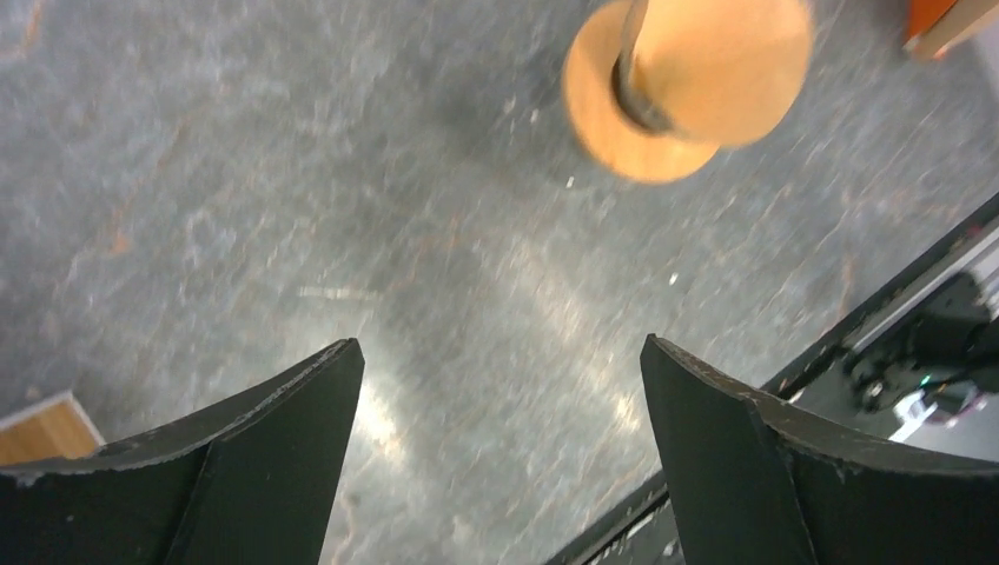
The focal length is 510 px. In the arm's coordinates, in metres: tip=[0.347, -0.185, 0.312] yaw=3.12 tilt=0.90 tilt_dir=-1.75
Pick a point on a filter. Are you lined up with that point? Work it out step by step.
Filter: at (720, 60)
Where the gripper would land if it went straight down: (432, 306)
Error right in the image ≈ 0.124 m
Error up in the image ≈ 0.130 m
Image right, in the arm's axes = (cos(yaw), sin(yaw)) = (cos(3.12), sin(3.12)) = (-1.000, 0.022)
Image up, in the arm's axes = (-sin(yaw), cos(yaw)) = (-0.022, -1.000)
Move = error right × image right + error up × image up = 0.124 × (-1.000, 0.022) + 0.130 × (-0.022, -1.000) = (-0.127, -0.127) m
New position = tip + move = (0.347, -0.185) + (-0.127, -0.127) = (0.220, -0.312) m
Length of the move = √((-0.127)² + (-0.127)²) = 0.180 m
Lined up (within 0.02 m)? 0.180 ≥ 0.02, so no
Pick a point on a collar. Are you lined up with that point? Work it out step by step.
Collar: at (601, 118)
Where the gripper would land if it went straight down: (432, 306)
Error right in the image ≈ 0.093 m
Error up in the image ≈ 0.123 m
Image right, in the arm's axes = (cos(yaw), sin(yaw)) = (cos(3.12), sin(3.12)) = (-1.000, 0.022)
Image up, in the arm's axes = (-sin(yaw), cos(yaw)) = (-0.022, -1.000)
Move = error right × image right + error up × image up = 0.093 × (-1.000, 0.022) + 0.123 × (-0.022, -1.000) = (-0.096, -0.121) m
New position = tip + move = (0.347, -0.185) + (-0.096, -0.121) = (0.251, -0.306) m
Length of the move = √((-0.096)² + (-0.121)²) = 0.154 m
Lined up (within 0.02 m)? 0.154 ≥ 0.02, so no
